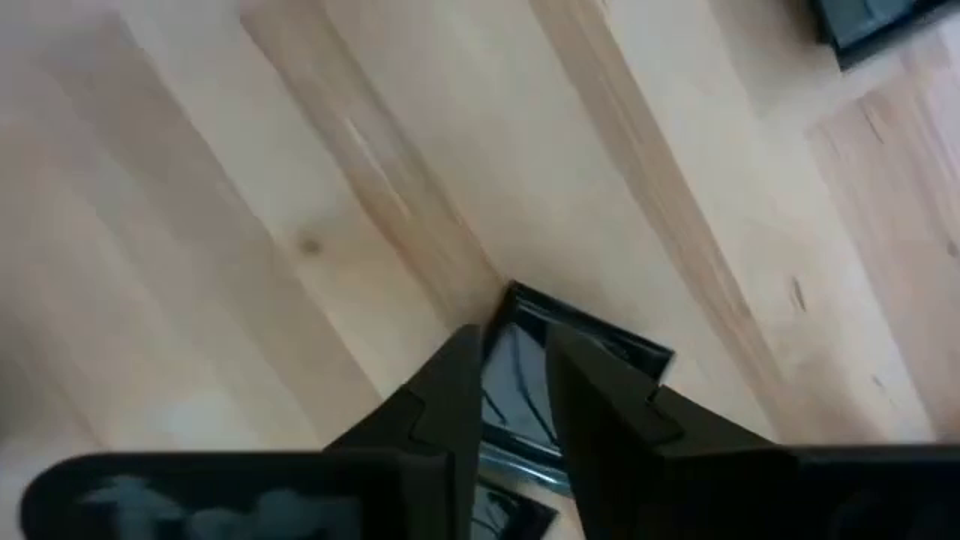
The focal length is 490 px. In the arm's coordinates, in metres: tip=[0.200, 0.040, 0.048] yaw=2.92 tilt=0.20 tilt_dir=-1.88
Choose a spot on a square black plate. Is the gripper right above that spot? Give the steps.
Square black plate: pixel (519, 375)
Where the gripper would land: (505, 296)
Gap right in the picture ≈ 0.005 m
Gap up in the picture ≈ -0.028 m
Picture right, in the arm's axes = (cos(yaw), sin(yaw)) = (cos(2.92), sin(2.92)) = (-0.976, 0.220)
Picture up, in the arm's axes = (-sin(yaw), cos(yaw)) = (-0.220, -0.976)
Move = gap right × picture right + gap up × picture up = 0.005 × (-0.976, 0.220) + (-0.028) × (-0.220, -0.976) = (0.001, 0.028) m
New position = tip + move = (0.200, 0.040) + (0.001, 0.028) = (0.201, 0.068) m
Distance to move = √(0.001² + 0.028²) = 0.028 m
Lined up (within 0.02 m)? 0.028 ≥ 0.02, so no
